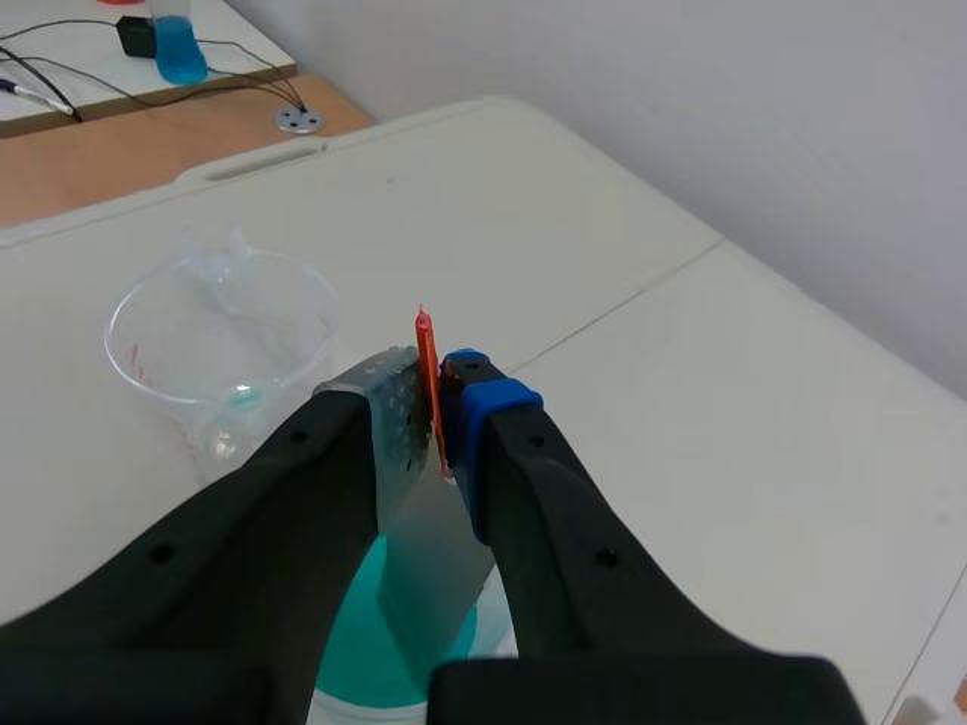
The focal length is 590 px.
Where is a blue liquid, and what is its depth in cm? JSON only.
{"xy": [179, 59], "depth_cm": 87.9}
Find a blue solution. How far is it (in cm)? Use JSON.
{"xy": [364, 672], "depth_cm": 22.0}
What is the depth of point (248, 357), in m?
0.31
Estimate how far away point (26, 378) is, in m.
0.32
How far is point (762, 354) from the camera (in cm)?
42.2
